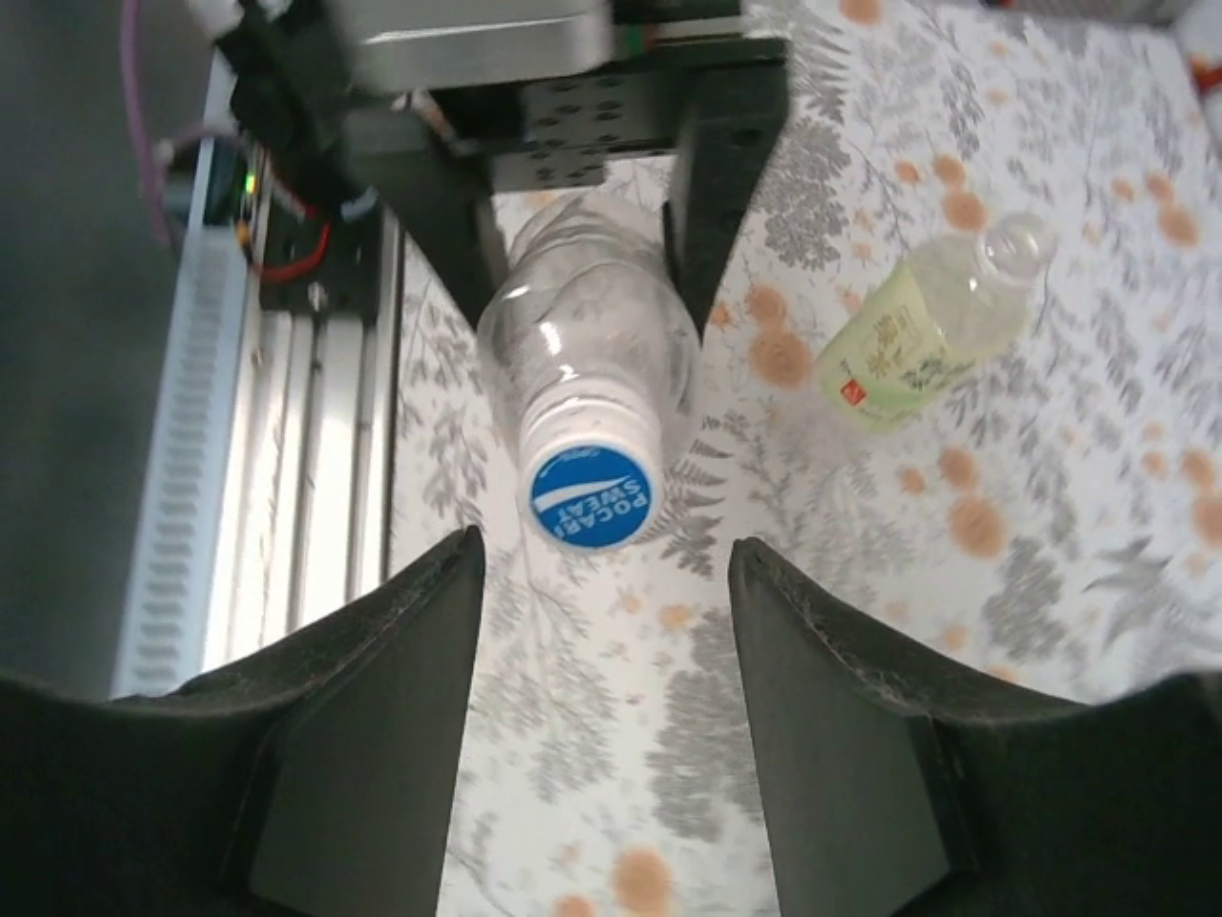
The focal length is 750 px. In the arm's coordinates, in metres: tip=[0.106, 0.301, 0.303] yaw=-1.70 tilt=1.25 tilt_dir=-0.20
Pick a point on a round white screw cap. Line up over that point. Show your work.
Round white screw cap: pixel (592, 493)
Spot straight below the gripper: (601, 558)
Error right in the picture ≈ -0.003 m
Error up in the picture ≈ 0.011 m
Picture right, in the arm's axes = (cos(yaw), sin(yaw)) = (cos(-1.70), sin(-1.70)) = (-0.129, -0.992)
Picture up, in the arm's axes = (-sin(yaw), cos(yaw)) = (0.992, -0.129)
Move = error right × picture right + error up × picture up = -0.003 × (-0.129, -0.992) + 0.011 × (0.992, -0.129) = (0.011, 0.002) m
Target = tip + move = (0.106, 0.301) + (0.011, 0.002) = (0.117, 0.303) m
Distance to move = √(0.011² + 0.002²) = 0.011 m
Lined up already (within 0.02 m)? 0.011 < 0.02, so yes
